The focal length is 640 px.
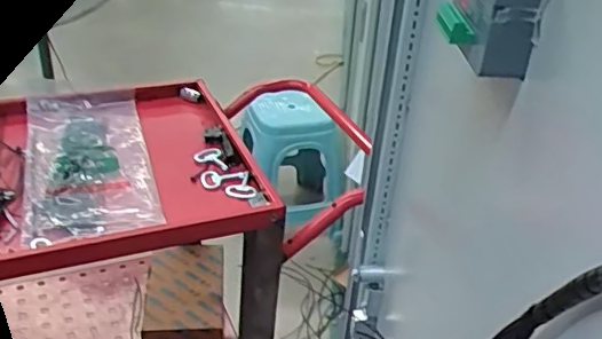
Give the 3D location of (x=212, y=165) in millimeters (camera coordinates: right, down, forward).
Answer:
(-124, -6, 895)

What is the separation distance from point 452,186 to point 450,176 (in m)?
0.015

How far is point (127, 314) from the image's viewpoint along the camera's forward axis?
1093mm

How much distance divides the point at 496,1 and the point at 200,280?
2.704 ft

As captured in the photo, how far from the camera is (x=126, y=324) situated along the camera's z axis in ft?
3.540

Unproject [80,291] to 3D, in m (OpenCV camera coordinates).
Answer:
(-0.391, 0.216, 1.137)

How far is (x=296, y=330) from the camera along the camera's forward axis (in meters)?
1.807

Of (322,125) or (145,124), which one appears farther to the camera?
(322,125)

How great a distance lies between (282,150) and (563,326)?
1651mm

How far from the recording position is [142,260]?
1.199 metres

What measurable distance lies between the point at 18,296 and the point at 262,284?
51.3 centimetres

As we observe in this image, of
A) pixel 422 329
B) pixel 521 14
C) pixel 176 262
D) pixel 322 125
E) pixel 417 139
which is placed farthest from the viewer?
pixel 322 125

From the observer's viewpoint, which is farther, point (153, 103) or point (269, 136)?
point (269, 136)

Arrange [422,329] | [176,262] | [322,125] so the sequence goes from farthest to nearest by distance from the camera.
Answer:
[322,125] → [176,262] → [422,329]

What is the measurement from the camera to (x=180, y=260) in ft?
3.669

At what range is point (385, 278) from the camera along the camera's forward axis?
839 millimetres

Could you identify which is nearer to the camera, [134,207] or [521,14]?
[521,14]

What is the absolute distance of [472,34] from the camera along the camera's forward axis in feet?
1.424

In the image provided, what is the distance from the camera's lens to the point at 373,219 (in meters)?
0.817

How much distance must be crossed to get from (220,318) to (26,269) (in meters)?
0.396

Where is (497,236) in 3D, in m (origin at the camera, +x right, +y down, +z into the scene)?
(0.250, 0.085, 0.817)

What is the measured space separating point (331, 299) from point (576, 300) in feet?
5.393

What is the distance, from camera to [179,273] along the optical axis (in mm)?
1105
